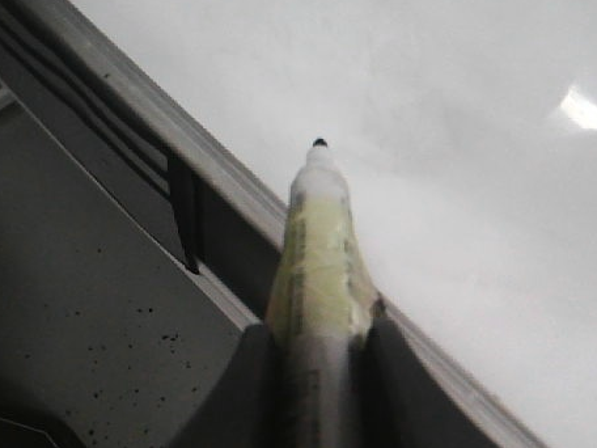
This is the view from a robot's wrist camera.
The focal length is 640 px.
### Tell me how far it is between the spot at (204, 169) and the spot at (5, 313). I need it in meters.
0.913 metres

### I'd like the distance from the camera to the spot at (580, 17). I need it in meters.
0.225 metres

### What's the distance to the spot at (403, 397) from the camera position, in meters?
0.086 metres

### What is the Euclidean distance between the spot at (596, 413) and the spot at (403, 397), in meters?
0.203 metres

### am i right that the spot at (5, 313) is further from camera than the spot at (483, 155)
Yes

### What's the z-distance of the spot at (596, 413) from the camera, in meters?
0.253 metres

